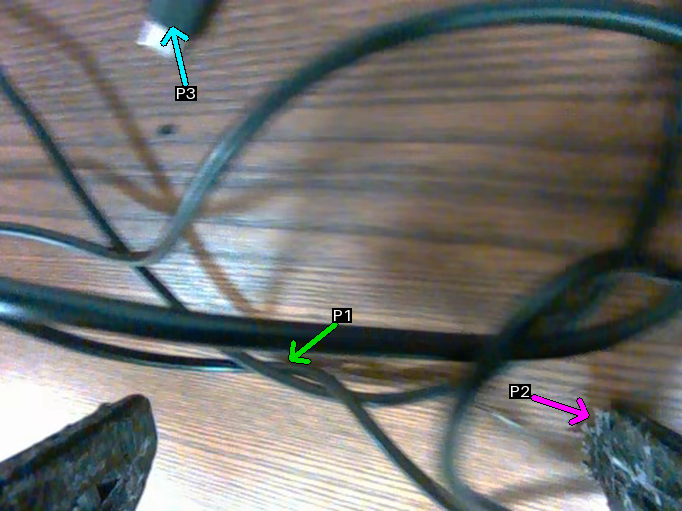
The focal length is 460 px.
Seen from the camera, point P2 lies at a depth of 9.4 centimetres.
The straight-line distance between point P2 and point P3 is 12.5 centimetres.
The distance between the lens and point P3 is 10.7 centimetres.
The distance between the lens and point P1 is 12.6 centimetres.
